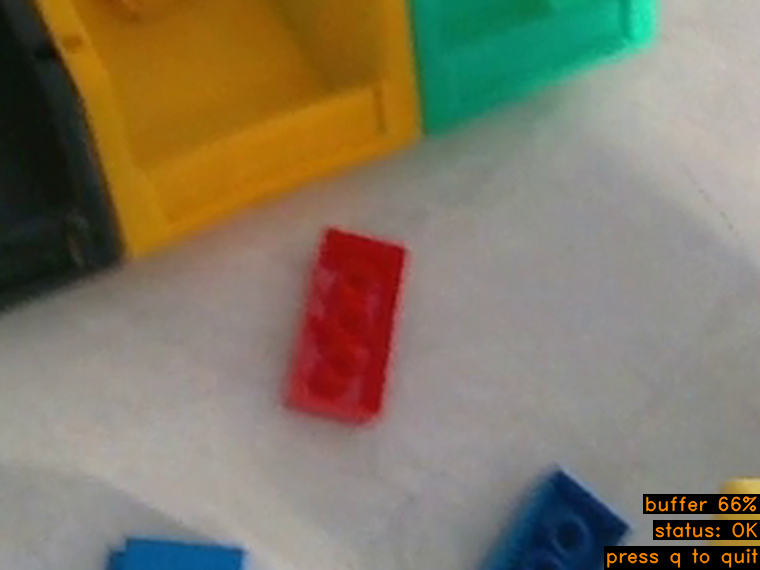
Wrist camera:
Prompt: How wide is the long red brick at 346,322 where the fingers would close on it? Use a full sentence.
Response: Side to side, the width of the long red brick at 346,322 is about 1.3 inches.

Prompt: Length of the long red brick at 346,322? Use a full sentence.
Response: The real-world length of the long red brick at 346,322 comes to approximately 2.6 inches.

